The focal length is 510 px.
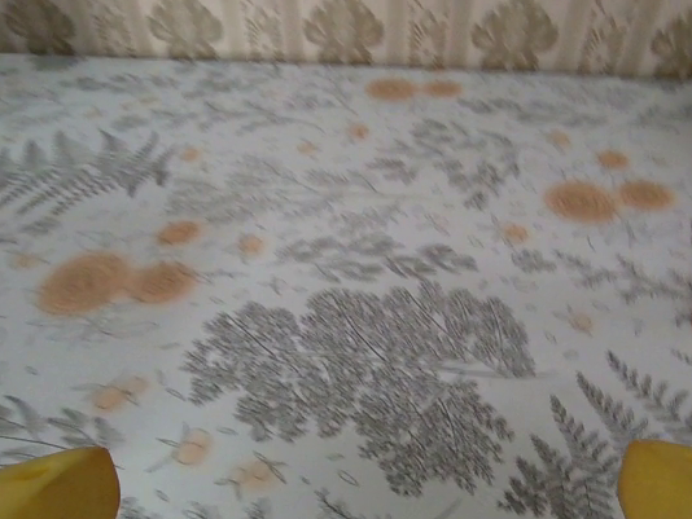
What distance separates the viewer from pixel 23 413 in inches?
8.46

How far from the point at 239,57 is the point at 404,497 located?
0.411 metres

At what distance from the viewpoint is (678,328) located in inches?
9.03

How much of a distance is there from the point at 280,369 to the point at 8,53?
0.476 meters

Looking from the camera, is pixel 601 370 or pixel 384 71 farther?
pixel 384 71

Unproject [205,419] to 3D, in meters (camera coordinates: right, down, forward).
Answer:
(-0.058, 0.067, 0.208)

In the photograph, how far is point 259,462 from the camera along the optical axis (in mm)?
194

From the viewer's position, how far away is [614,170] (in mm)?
320

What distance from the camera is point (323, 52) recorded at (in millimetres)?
453

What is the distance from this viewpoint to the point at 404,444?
19.6 cm

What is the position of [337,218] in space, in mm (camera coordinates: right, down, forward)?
(-5, -24, 298)

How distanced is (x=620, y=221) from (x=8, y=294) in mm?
335

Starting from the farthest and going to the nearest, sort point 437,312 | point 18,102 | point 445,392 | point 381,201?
point 18,102, point 381,201, point 437,312, point 445,392

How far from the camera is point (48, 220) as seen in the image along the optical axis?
0.308 metres

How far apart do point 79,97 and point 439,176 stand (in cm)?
30.4

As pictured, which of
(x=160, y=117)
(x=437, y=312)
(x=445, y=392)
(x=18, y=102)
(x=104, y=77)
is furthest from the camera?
(x=104, y=77)

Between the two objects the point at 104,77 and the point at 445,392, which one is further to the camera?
the point at 104,77

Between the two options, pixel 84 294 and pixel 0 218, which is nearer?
pixel 84 294

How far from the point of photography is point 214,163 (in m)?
0.343

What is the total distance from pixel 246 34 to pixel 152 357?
32.7 centimetres

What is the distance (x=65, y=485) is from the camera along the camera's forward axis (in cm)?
7.9

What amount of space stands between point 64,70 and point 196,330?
34.5 centimetres

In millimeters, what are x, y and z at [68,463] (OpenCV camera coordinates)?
(-45, 34, 82)
